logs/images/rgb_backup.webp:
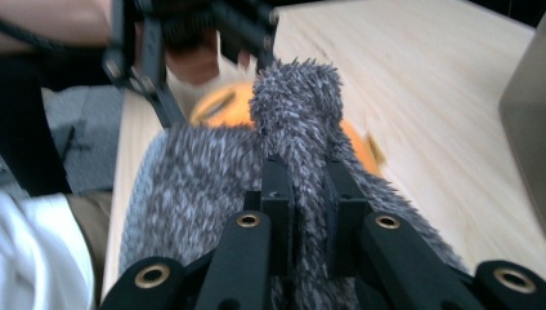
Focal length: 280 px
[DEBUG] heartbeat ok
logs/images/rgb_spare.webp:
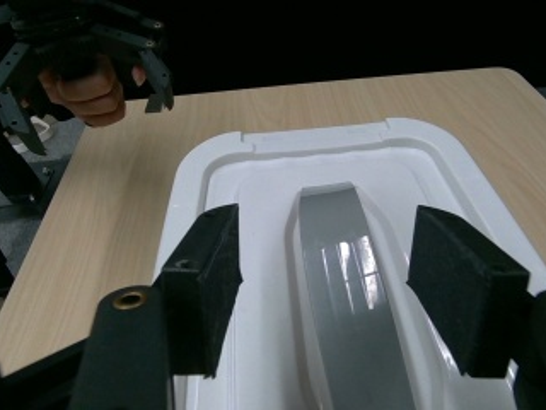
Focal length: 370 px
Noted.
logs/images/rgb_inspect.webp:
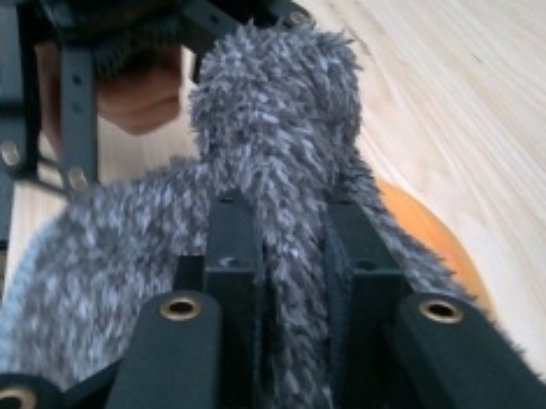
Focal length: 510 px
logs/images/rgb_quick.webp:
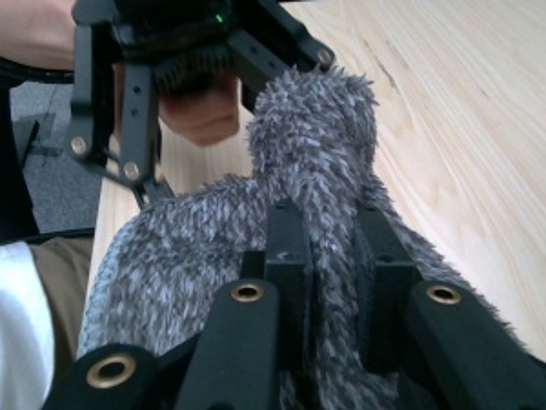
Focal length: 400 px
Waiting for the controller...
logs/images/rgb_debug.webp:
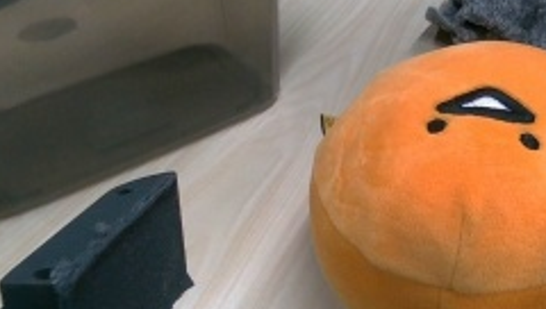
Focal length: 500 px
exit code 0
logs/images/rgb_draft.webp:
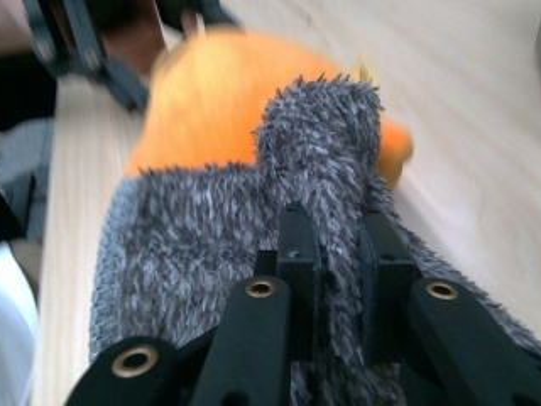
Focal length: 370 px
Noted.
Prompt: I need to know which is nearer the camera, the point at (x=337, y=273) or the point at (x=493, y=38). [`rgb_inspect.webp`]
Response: The point at (x=337, y=273) is the nearer one.

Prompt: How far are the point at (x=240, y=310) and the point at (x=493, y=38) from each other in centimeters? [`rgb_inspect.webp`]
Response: Just about 42.8 cm.

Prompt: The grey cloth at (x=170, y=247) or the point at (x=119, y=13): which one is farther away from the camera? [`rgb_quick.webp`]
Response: It's the point at (x=119, y=13).

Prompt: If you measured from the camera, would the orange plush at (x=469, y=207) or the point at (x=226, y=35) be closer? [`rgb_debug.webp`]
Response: The orange plush at (x=469, y=207), by the look of it.

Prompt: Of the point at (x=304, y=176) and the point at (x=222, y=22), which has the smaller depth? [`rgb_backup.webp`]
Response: The point at (x=304, y=176), I think.

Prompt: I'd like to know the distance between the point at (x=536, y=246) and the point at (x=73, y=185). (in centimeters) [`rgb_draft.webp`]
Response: About 29.5 cm apart.

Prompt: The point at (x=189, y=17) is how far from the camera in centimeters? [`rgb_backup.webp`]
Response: Around 19.3 cm.

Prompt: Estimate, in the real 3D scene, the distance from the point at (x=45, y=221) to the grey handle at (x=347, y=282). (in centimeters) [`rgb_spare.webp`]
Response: My estimate is 36.2 cm.

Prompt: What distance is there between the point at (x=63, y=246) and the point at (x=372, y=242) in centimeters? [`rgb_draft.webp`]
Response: 22.0 cm or so.

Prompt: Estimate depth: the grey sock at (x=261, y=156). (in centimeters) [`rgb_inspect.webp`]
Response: The grey sock at (x=261, y=156) sits about 9.3 cm away.

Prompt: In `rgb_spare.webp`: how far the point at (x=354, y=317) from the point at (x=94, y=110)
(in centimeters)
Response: 30.3 cm or so.

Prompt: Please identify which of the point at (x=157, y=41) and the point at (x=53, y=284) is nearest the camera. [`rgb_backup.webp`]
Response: Closer: the point at (x=157, y=41)

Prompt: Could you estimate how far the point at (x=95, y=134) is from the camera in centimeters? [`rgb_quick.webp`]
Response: That's 15.3 cm.

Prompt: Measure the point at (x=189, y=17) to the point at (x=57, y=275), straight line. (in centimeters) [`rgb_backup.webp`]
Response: About 24.4 cm, straight-line.

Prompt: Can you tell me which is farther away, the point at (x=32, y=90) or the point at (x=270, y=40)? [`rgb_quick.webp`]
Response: The point at (x=32, y=90) lies farther out.

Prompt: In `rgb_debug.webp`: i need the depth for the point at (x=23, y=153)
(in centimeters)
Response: It's 27.2 cm away.

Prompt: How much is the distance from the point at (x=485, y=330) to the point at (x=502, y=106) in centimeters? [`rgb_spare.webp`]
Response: Roughly 49.0 cm.

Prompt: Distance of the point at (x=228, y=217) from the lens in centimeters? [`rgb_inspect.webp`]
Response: It's roughly 8.6 cm from the lens.

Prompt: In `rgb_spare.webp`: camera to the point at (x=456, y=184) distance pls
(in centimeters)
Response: It's about 19.2 cm away.

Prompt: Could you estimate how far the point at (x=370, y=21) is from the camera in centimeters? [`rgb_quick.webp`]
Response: Approximately 46.1 cm.

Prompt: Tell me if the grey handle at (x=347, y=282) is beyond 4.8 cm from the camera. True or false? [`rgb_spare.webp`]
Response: true

